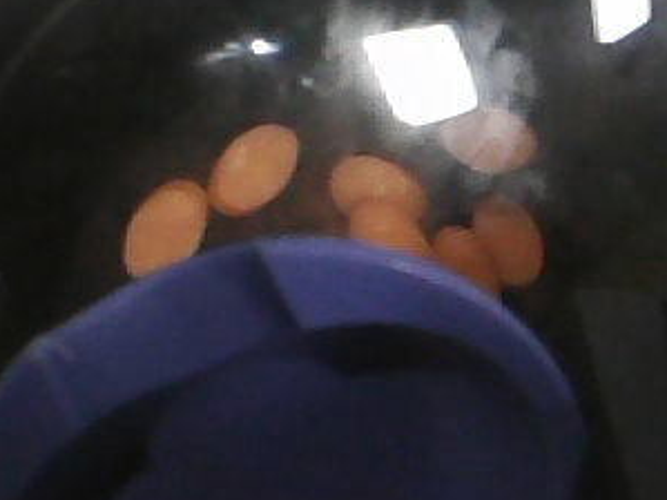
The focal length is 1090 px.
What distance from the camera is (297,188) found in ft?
0.919

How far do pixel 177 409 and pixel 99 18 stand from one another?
18.9 cm

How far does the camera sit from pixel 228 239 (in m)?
0.279

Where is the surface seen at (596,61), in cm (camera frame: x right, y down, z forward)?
(5.8, -4.2, 24.3)

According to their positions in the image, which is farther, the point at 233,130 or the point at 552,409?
the point at 233,130

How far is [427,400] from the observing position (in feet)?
0.310

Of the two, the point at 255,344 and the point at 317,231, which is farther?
the point at 317,231

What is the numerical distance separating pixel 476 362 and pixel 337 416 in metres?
0.012

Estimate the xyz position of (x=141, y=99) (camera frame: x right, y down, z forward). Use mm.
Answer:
(-49, -38, 275)

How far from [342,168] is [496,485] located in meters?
0.187

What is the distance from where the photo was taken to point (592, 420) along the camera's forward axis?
0.100m

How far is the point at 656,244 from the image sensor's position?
249 millimetres

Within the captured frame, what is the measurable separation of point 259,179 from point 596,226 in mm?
83

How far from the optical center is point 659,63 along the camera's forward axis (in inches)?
9.45

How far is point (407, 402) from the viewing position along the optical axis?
94mm

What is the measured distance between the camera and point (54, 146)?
0.889 ft

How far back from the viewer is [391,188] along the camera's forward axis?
10.96 inches

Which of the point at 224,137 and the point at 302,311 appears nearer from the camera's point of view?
the point at 302,311

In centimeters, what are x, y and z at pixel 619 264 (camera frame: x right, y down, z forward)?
(6.4, 0.3, 25.4)

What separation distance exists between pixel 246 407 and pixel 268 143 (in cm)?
19.1

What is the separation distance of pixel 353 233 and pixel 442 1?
6.2cm
